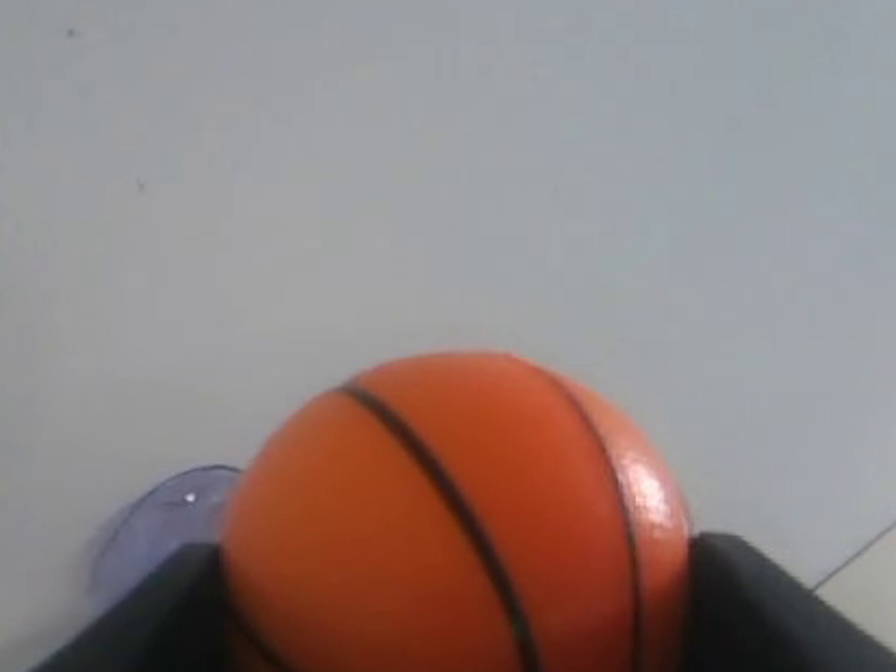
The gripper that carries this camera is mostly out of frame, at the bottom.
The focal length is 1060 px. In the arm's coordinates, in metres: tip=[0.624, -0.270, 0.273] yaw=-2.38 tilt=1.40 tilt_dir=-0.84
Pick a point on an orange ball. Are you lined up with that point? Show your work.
Orange ball: pixel (454, 612)
Going straight down, the gripper lands at: (470, 663)
Gap right in the image ≈ -0.005 m
Gap up in the image ≈ -0.009 m, after correcting for the viewing angle (in raw pixels, the point is above the landing spot)
Image right, in the arm's axes = (cos(yaw), sin(yaw)) = (cos(-2.38), sin(-2.38)) = (-0.724, -0.690)
Image up, in the arm's axes = (-sin(yaw), cos(yaw)) = (0.690, -0.724)
Move = gap right × image right + gap up × image up = -0.005 × (-0.724, -0.690) + (-0.009) × (0.690, -0.724) = (-0.003, 0.010) m
New position = tip + move = (0.624, -0.270) + (-0.003, 0.010) = (0.621, -0.260) m
Length of the move = √((-0.003)² + 0.010²) = 0.010 m
Lined up (within 0.02 m)? 0.010 < 0.02, so yes
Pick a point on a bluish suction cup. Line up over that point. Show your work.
Bluish suction cup: pixel (152, 538)
Going straight down, the gripper lands at: (470, 663)
Gap right in the image ≈ -0.051 m
Gap up in the image ≈ 0.077 m
Image right, in the arm's axes = (cos(yaw), sin(yaw)) = (cos(-2.38), sin(-2.38)) = (-0.724, -0.690)
Image up, in the arm's axes = (-sin(yaw), cos(yaw)) = (0.690, -0.724)
Move = gap right × image right + gap up × image up = -0.051 × (-0.724, -0.690) + 0.077 × (0.690, -0.724) = (0.090, -0.021) m
New position = tip + move = (0.624, -0.270) + (0.090, -0.021) = (0.714, -0.291) m
Length of the move = √(0.090² + (-0.021)²) = 0.092 m
Lined up before moving (within 0.02 m)? 0.092 ≥ 0.02, so no
